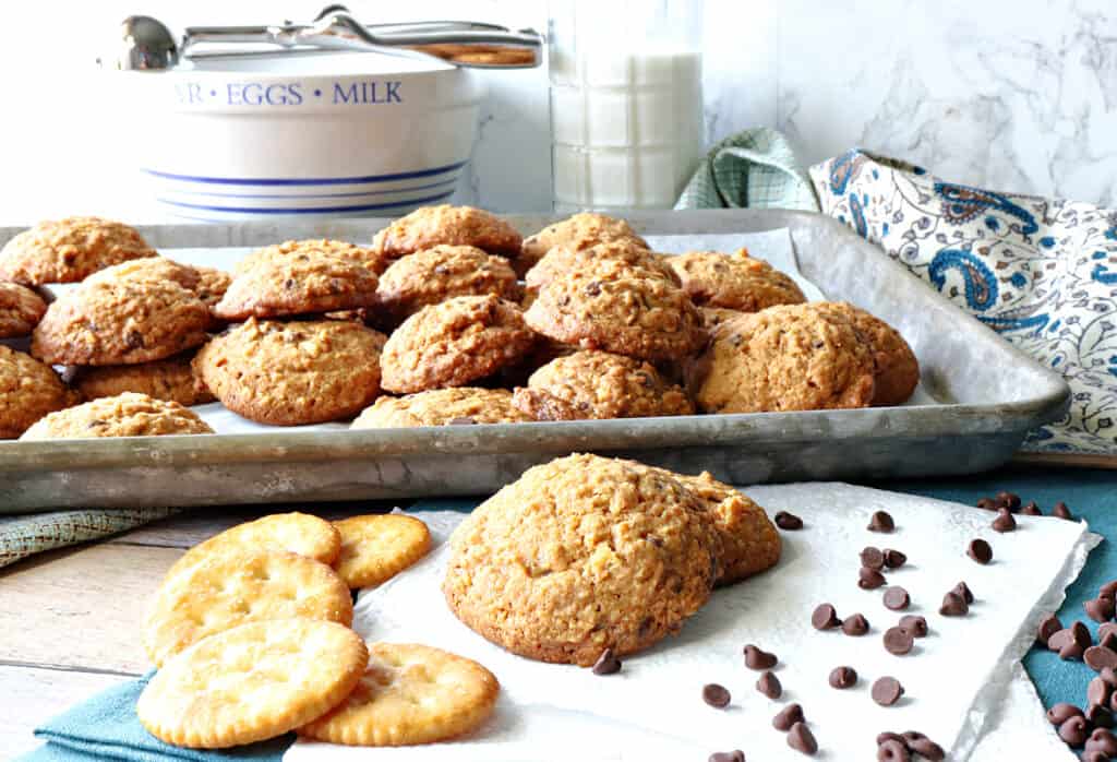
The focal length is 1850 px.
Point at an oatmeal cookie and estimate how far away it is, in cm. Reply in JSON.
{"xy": [584, 560], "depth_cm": 39.3}
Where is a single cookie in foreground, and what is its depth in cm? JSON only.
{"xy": [252, 683], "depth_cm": 36.5}
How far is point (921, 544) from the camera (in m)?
0.434
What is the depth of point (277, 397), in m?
0.514
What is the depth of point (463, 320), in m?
0.499
